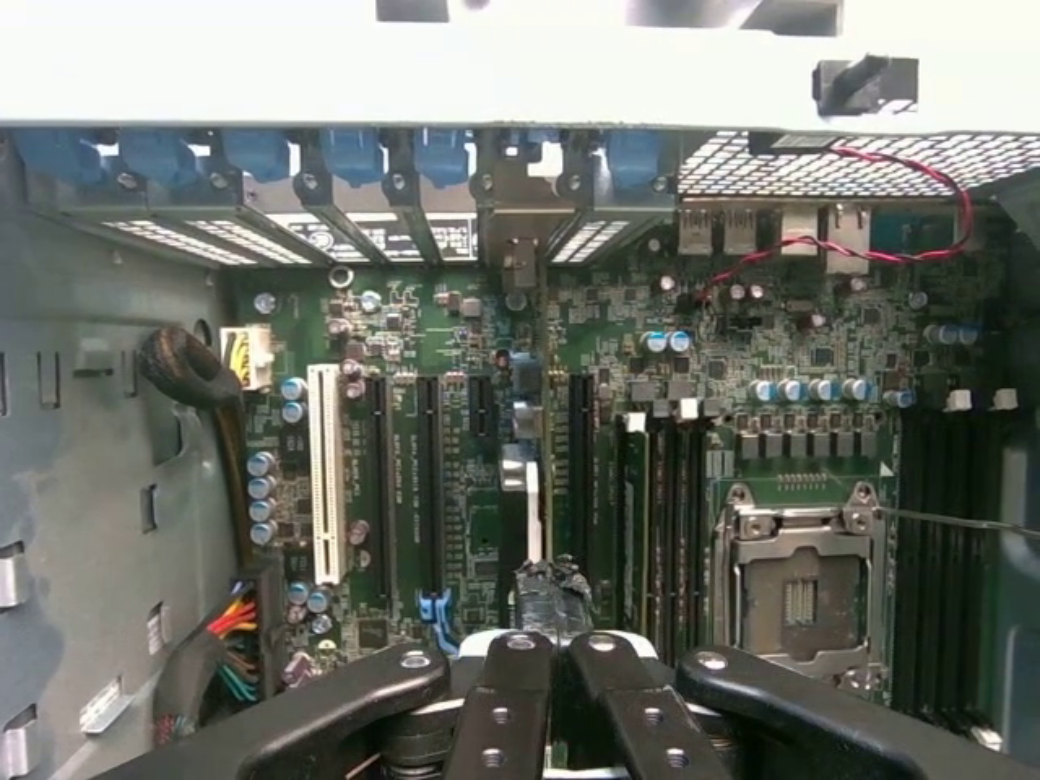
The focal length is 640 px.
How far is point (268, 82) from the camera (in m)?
0.104
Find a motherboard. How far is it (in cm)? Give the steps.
Location: (706, 426)
Opposite edges: (248, 433), (904, 465)
Span in the image = sqrt((904 - 248)**2 + (465 - 433)**2) = 657 px
Physical span ~ 27.6 cm
Distance from the camera = focal length * physical span / span in the image = 640 * 27.6 / 657 = 26.9 cm
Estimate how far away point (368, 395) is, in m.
0.255
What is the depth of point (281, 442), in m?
0.256
